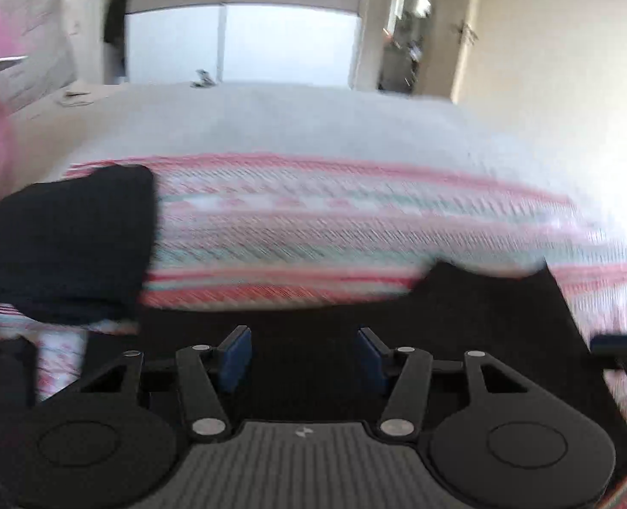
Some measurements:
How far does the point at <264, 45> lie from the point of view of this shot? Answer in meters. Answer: about 1.72 meters
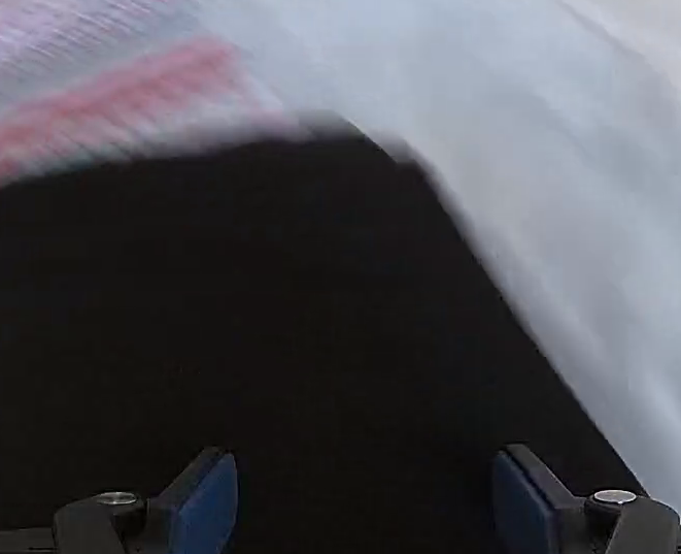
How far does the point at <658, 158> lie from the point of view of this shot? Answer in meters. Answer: about 0.26 meters
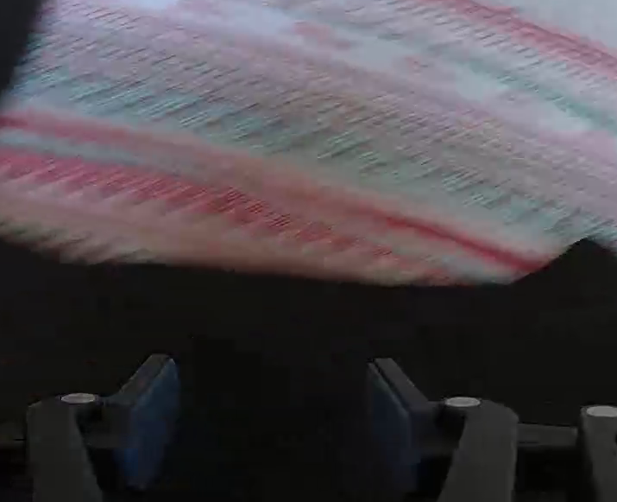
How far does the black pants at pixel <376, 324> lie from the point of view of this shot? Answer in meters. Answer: about 0.22 meters
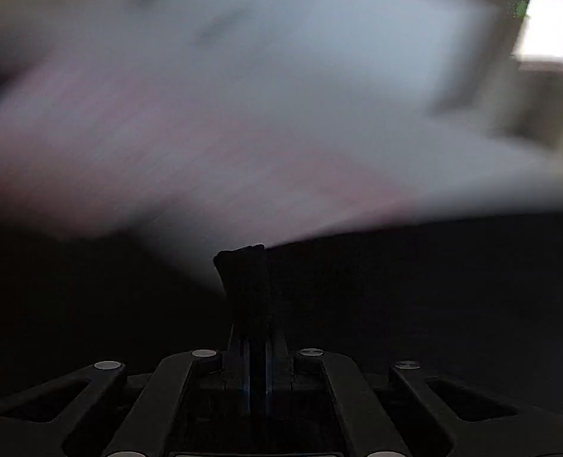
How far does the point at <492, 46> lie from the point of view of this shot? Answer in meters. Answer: about 1.85 meters
